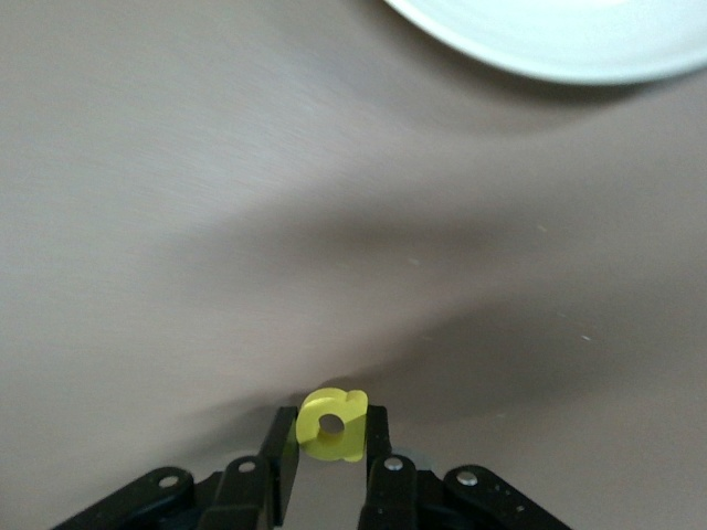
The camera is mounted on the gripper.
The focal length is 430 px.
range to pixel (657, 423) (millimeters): 176
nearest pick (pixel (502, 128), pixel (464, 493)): pixel (464, 493)
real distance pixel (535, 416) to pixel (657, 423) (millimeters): 53
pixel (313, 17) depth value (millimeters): 145
